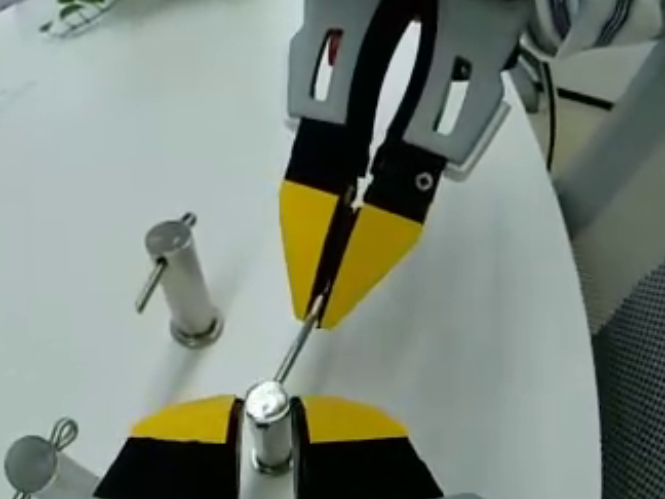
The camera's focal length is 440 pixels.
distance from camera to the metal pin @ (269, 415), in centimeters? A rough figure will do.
Approx. 12 centimeters
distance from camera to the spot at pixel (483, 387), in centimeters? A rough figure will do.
Approx. 19 centimeters
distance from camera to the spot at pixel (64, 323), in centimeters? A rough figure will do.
Approx. 20 centimeters
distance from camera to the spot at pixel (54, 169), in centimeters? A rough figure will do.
Approx. 29 centimeters
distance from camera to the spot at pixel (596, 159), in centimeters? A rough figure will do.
Approx. 27 centimeters
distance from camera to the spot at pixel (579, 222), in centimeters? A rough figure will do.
Approx. 30 centimeters
